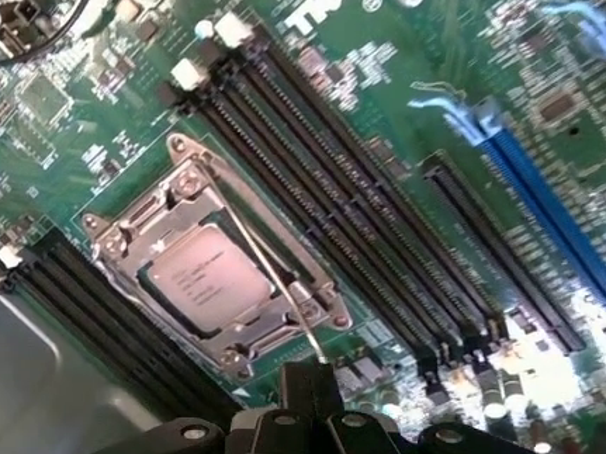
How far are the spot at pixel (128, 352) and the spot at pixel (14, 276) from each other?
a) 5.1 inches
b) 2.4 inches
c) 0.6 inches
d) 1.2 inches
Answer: b)
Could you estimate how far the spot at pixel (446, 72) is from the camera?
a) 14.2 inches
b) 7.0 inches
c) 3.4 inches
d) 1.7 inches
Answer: b)
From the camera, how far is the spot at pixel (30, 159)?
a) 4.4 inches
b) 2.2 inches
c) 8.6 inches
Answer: c)
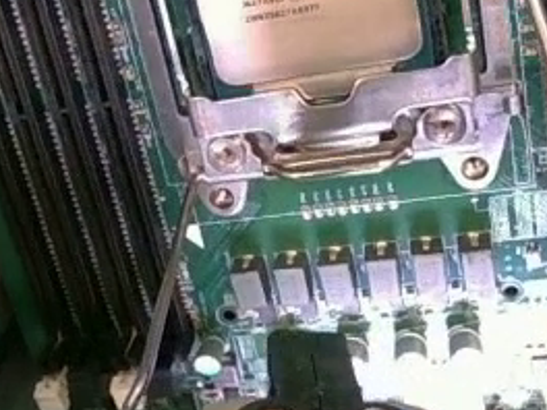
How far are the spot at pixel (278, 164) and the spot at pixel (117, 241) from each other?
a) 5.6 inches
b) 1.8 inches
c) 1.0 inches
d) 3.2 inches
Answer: b)
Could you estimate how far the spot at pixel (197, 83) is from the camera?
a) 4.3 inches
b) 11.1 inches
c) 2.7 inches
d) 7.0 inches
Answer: d)
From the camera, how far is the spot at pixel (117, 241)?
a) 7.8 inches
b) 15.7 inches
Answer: a)
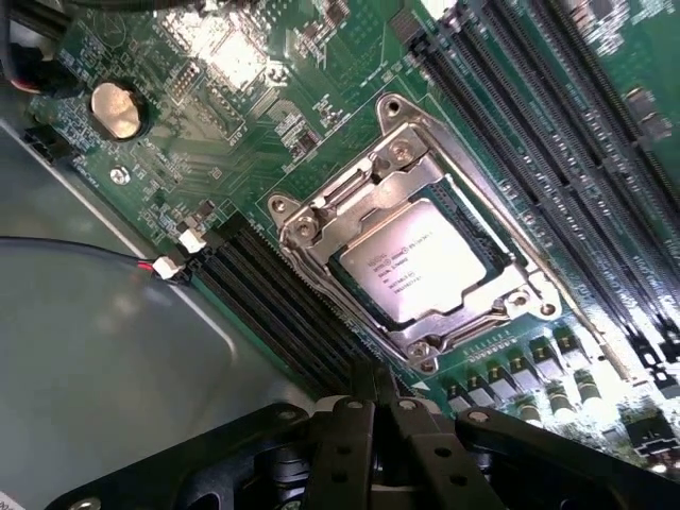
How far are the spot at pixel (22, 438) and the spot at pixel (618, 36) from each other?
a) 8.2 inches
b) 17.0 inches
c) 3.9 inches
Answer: a)
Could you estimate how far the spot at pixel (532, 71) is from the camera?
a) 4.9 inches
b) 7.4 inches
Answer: a)
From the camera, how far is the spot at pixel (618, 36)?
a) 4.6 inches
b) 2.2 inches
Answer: a)
